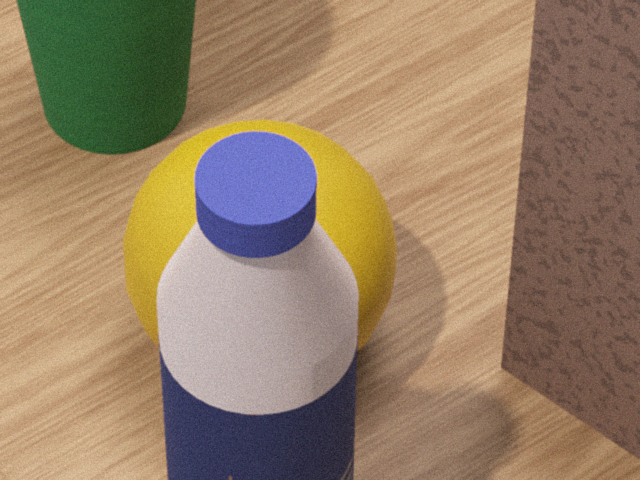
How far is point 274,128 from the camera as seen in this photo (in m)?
0.821

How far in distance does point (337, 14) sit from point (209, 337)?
0.835ft

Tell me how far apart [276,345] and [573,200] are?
10.8 centimetres

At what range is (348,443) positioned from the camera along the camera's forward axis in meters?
0.765

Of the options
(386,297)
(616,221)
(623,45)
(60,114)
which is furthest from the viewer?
(60,114)

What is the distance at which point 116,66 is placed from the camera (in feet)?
2.842

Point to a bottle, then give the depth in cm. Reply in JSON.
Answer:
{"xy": [258, 325], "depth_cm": 70.7}

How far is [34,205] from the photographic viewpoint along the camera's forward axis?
891 mm

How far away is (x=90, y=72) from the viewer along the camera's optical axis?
86.9 cm

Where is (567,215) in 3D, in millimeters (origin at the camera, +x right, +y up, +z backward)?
(68, 7, -779)

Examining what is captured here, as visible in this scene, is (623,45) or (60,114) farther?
(60,114)

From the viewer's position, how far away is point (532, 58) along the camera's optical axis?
745mm

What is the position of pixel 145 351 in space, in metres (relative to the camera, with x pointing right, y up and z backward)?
(-0.053, -0.034, -0.856)

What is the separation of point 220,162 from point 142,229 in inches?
4.66

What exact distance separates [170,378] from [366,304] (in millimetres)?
92

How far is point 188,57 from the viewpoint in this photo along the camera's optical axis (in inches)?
35.16

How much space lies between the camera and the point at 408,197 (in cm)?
89.4

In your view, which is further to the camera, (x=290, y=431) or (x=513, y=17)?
(x=513, y=17)
